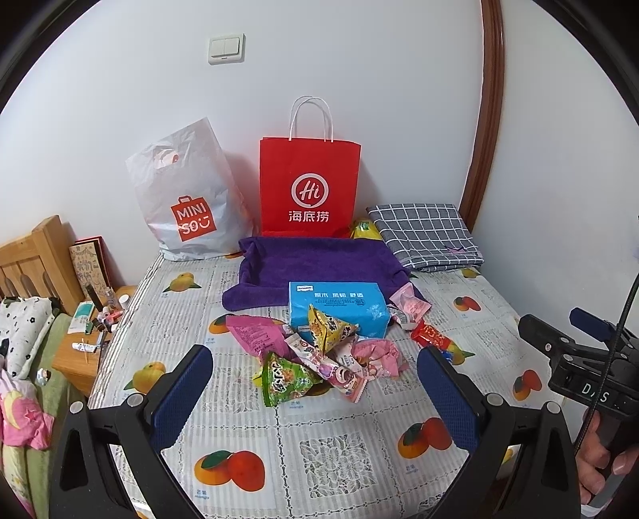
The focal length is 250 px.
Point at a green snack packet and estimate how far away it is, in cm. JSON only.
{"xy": [284, 379], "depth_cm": 27.4}
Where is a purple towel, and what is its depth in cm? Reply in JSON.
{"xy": [274, 262], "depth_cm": 56.1}
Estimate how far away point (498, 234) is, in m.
0.64
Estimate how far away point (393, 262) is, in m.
0.54
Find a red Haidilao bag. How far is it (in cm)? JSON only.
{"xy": [307, 177], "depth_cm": 52.0}
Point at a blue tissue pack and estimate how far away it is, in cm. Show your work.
Location: (356, 303)
Edges: (290, 312), (388, 312)
Span in pixels = 388 - 290 = 98 px
True span ≈ 15.2 cm
Distance from the camera = focal length × true span / span in pixels = 250 × 15.2 / 98 = 38.8 cm
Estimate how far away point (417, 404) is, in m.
0.29
